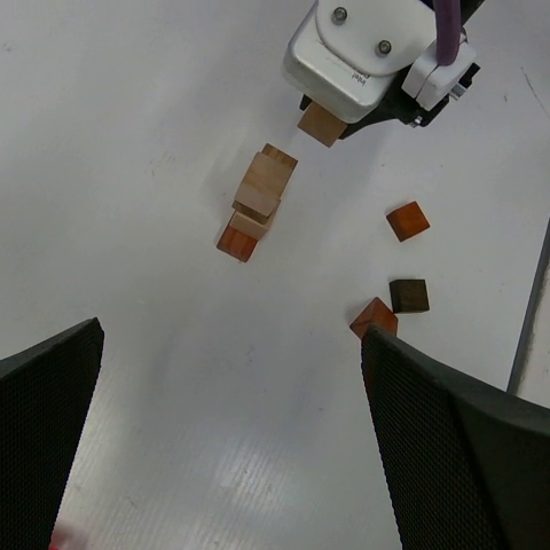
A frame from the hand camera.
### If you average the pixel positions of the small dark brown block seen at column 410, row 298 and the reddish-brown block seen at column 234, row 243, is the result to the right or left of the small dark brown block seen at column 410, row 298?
left

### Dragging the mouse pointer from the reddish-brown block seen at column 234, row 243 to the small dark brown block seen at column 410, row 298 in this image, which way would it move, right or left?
right

